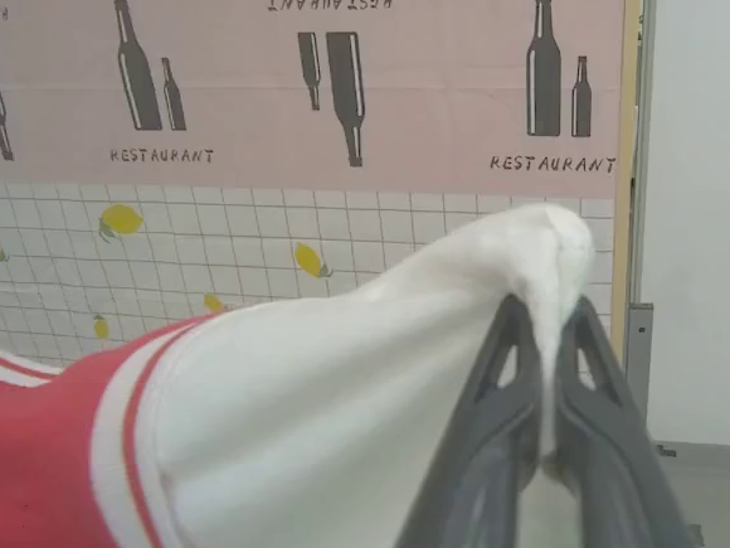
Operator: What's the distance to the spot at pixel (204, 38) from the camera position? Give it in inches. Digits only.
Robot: 35.5
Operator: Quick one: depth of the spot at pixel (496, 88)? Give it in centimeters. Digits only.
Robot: 78.7
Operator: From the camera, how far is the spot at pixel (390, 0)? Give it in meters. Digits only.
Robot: 0.795
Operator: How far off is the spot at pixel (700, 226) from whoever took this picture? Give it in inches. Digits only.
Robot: 35.4
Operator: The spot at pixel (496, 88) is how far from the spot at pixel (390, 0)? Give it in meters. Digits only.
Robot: 0.174
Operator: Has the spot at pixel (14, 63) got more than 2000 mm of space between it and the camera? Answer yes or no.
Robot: No.
